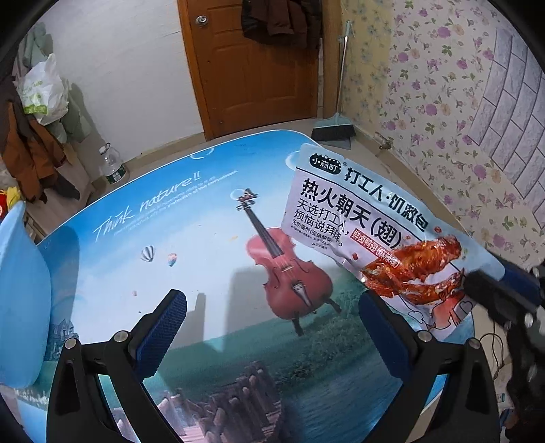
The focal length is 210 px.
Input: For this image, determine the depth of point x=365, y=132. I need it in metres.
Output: Maybe 1.199 metres.
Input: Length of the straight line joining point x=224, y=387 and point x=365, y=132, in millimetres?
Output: ~1486 millimetres
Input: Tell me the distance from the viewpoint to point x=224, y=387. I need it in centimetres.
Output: 10.0 centimetres or so.
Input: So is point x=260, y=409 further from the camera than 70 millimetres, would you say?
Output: Yes
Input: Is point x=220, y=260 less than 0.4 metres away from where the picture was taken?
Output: Yes
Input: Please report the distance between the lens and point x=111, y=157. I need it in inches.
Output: Close to 42.7 inches.
